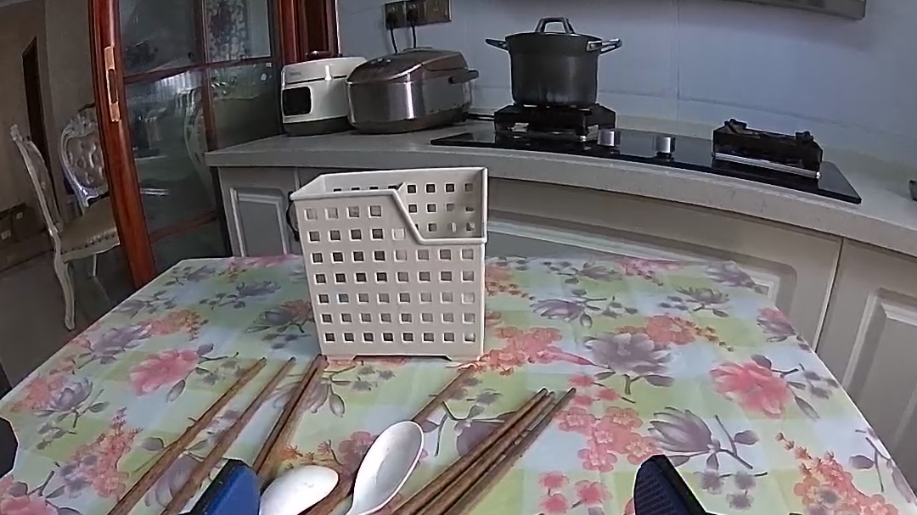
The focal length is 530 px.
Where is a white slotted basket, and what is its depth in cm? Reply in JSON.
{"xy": [394, 244], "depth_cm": 39.7}
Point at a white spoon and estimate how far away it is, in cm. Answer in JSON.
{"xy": [394, 451], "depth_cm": 31.6}
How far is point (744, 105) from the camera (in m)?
1.049
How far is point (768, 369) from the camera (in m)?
0.405
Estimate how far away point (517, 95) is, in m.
1.039
